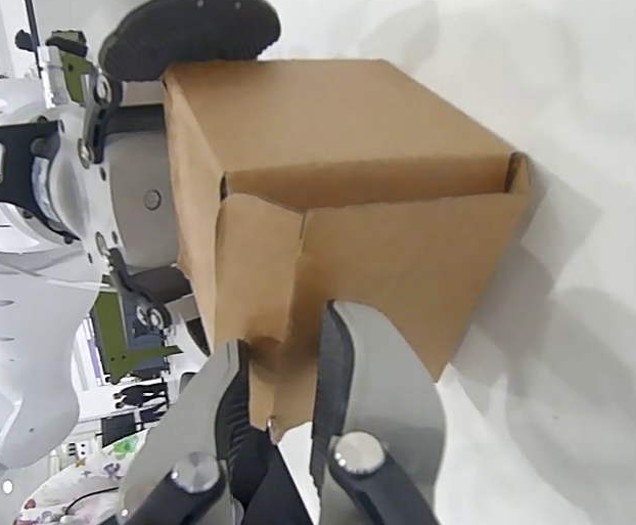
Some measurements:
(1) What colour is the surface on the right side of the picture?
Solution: The surface on the right is white.
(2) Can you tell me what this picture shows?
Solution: A two-fingered gripper is at the flap of a brown cardboard box on a white surface, with another robot gripper on the box's far side and a room in the background.
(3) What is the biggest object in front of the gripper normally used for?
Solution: It is a cardboard box, normally used for packing, storing or shipping things.
(4) Which would the camera see as farther away: pixel (x=282, y=4) or pixel (x=198, y=435)?
Solution: Pixel (x=282, y=4)
(5) From where this photo was taken, how far away is the carton seen at (x=368, y=147)? Measure in inches.
Solution: 5.0 in
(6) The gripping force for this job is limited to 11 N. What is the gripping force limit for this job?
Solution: 11 N
(7) Camera-to-pixel (x=564, y=318) range? Measure in inches.
Solution: 4.9 in
